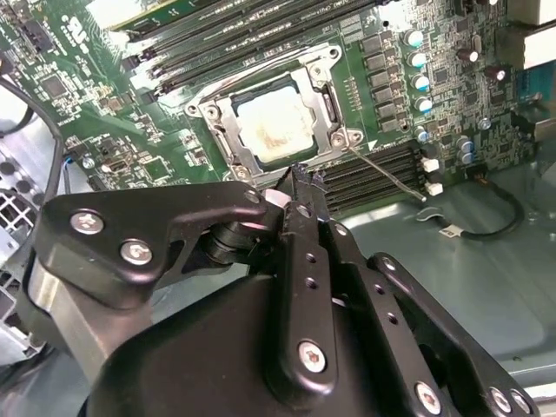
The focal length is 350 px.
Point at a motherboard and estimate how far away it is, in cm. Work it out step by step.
Pixel: (165, 91)
Opposite edges: (46, 108), (515, 108)
Apparent span = 515 - 46 = 469 px
Real span ~ 30.3 cm
Distance = focal length * real span / apparent span = 350 * 30.3 / 469 = 22.6 cm
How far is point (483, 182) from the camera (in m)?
0.234
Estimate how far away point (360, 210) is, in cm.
26.4
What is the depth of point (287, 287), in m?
0.078
